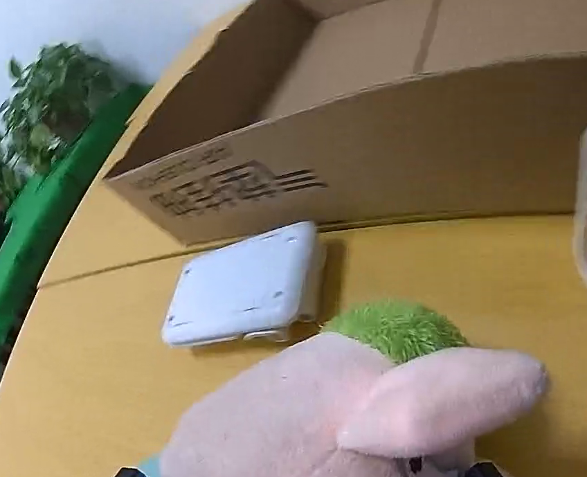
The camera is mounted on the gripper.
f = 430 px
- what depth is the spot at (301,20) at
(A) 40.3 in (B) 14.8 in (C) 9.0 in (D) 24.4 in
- B
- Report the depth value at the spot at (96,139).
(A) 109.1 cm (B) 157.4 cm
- A
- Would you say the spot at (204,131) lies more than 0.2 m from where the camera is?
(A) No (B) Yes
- B
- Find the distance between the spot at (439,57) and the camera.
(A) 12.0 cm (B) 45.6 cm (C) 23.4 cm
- C
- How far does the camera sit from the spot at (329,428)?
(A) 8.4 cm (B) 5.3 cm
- A
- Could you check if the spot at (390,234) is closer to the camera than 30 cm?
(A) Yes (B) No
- A
